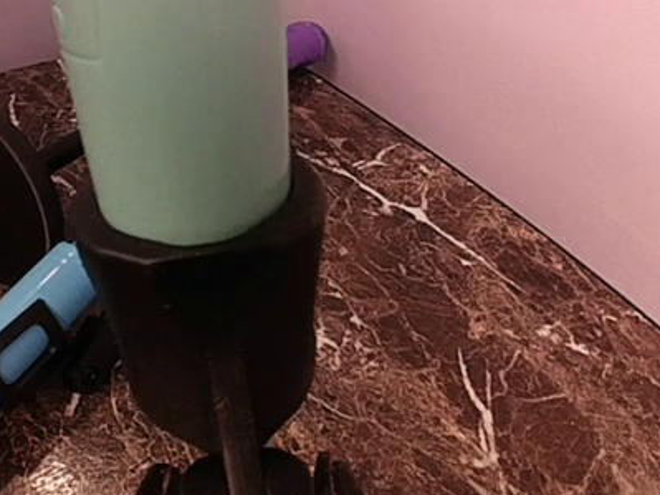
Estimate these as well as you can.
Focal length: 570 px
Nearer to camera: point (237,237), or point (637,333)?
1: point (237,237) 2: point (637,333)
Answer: 1
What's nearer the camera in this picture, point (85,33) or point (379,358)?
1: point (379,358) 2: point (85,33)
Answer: 2
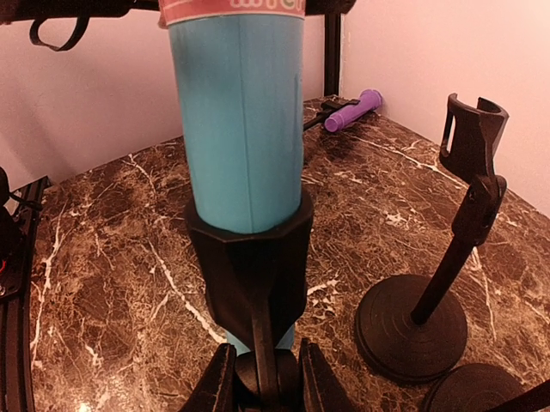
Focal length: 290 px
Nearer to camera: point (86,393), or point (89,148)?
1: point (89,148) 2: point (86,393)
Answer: 2
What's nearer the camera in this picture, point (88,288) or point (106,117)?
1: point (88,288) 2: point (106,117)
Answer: 1
